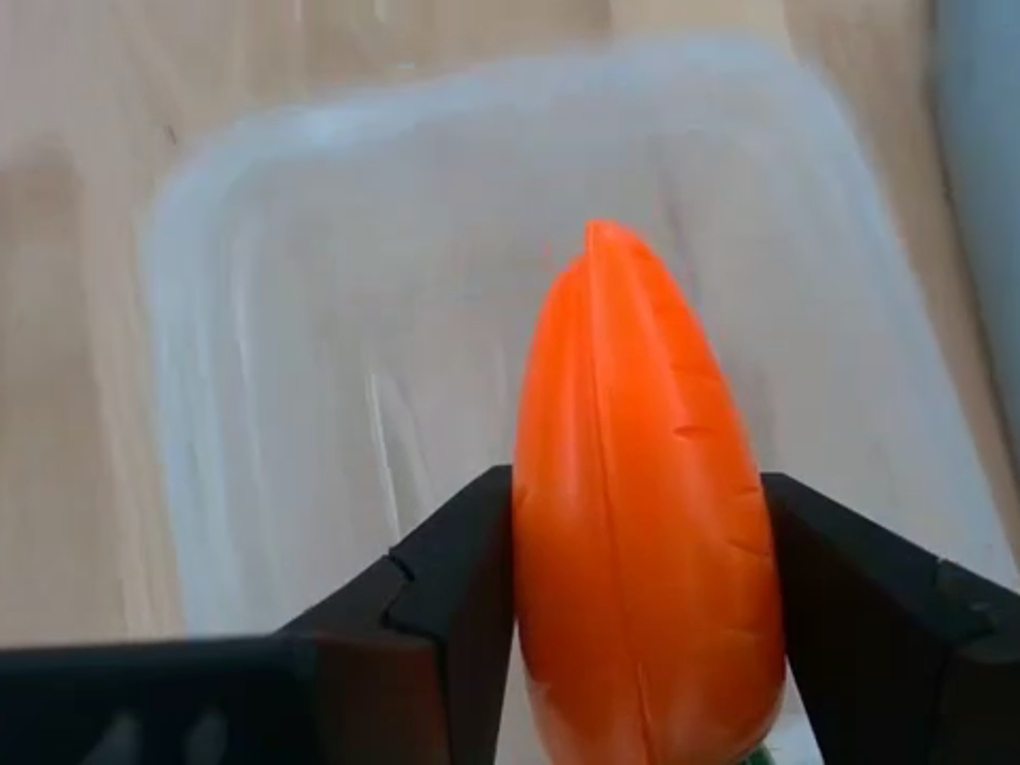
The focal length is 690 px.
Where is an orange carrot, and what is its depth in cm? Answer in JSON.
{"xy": [644, 547], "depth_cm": 8.3}
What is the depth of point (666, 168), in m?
0.18
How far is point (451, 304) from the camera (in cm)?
16.8
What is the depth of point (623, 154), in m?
0.18
